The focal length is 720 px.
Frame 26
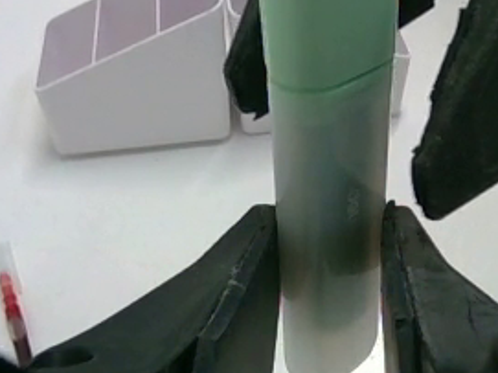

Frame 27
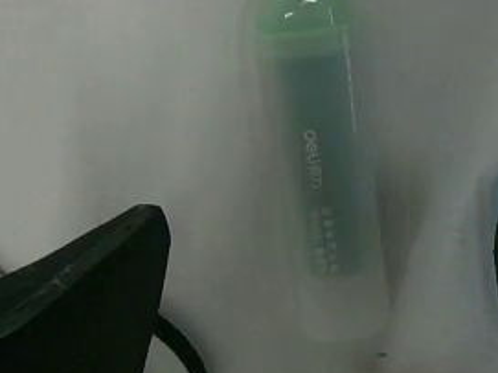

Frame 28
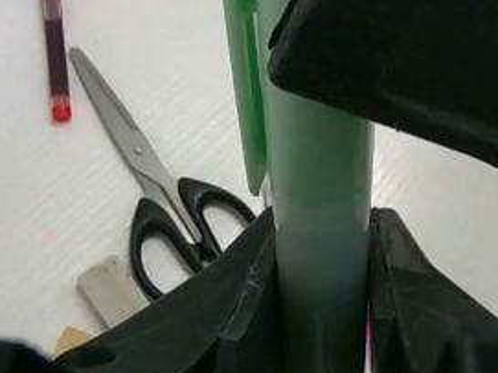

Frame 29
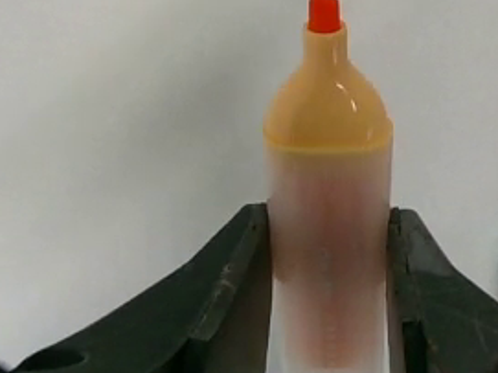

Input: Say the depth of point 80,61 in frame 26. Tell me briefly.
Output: The depth is 56.1 centimetres.
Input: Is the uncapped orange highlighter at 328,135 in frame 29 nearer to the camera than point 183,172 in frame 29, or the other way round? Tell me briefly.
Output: Closer: the uncapped orange highlighter at 328,135 in frame 29
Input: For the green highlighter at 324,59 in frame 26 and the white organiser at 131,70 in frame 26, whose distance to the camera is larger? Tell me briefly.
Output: The more distant is the white organiser.
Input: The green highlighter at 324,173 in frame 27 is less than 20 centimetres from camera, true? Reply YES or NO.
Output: YES
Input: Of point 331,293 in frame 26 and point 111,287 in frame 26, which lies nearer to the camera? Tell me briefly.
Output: The nearer one is point 331,293 in frame 26.
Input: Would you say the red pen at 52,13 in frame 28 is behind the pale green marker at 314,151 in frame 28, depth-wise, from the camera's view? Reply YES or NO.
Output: YES
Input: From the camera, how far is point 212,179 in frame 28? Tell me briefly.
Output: 37.9 centimetres, roughly.
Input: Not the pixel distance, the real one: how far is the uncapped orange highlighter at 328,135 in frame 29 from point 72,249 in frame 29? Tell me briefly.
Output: I get 15.8 centimetres.
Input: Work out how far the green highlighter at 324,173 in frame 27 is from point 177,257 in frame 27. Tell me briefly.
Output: The distance is about 4.6 centimetres.
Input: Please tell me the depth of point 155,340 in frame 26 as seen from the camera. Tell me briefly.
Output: I'd say 8.3 centimetres.
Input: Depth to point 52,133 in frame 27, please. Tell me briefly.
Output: The camera is 17.8 centimetres from point 52,133 in frame 27.
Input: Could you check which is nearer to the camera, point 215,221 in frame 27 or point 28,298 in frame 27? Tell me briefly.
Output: That's point 28,298 in frame 27.
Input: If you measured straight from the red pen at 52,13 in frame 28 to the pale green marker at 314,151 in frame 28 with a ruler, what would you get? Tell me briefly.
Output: It comes to 33.4 centimetres.
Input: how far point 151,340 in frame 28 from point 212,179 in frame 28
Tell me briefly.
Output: roughly 29.7 centimetres
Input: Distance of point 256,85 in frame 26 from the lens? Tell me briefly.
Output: That's 15.0 centimetres.
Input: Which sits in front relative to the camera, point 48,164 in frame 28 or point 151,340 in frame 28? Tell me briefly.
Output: Point 151,340 in frame 28, it seems.
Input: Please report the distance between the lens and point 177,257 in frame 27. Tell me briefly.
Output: About 18.7 centimetres from the camera.
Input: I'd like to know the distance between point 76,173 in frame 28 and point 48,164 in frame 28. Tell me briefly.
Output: They're about 1.4 centimetres apart.
